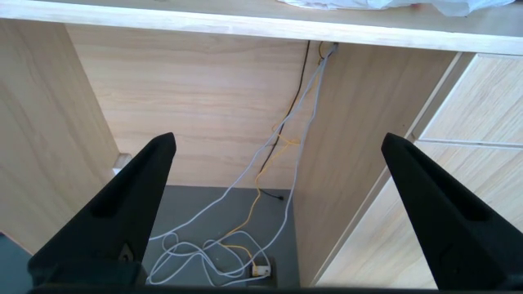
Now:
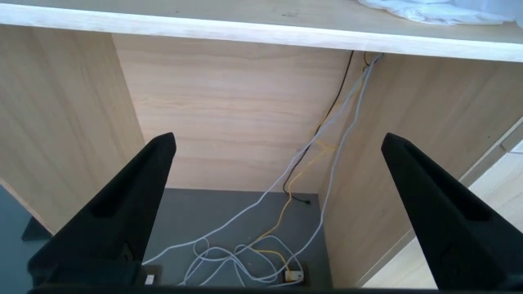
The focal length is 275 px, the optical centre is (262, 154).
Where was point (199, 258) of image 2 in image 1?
[167, 253]
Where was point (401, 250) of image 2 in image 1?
[344, 242]
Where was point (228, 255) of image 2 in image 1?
[196, 250]
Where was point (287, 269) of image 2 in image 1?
[253, 264]
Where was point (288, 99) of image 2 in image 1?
[250, 93]
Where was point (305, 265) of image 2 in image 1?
[272, 260]
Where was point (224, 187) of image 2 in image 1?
[197, 183]
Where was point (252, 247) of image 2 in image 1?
[221, 242]
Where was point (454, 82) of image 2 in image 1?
[382, 73]
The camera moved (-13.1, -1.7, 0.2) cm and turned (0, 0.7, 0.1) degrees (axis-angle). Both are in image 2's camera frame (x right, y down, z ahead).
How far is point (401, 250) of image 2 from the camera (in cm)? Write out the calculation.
In image 1: (344, 242)
Lens distortion: small
With the camera's turn undone = (344, 242) rotated by (0, -0.7, -0.1) degrees = (341, 242)
Parallax in x = 341 - 401 = -60 px
Pixels from centre = 341 - 262 = 79 px
Depth = (focal length * move right - pixels from centre * move ahead) / parallax = (275 * (-13.1) - 79 * 0.2) / (-60) = (-3602.5 - 15.8) / (-60) = -3618.3 / (-60) = 60.3 cm
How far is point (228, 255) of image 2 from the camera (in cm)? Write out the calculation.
In image 1: (196, 250)
Lens distortion: small
With the camera's turn undone = (196, 250) rotated by (0, -0.7, -0.1) degrees = (193, 250)
Parallax in x = 193 - 228 = -35 px
Pixels from centre = 193 - 262 = -69 px
Depth = (focal length * move right - pixels from centre * move ahead) / parallax = (275 * (-13.1) - (-69) * 0.2) / (-35) = (-3602.5 - (-13.8)) / (-35) = -3588.7 / (-35) = 102.5 cm
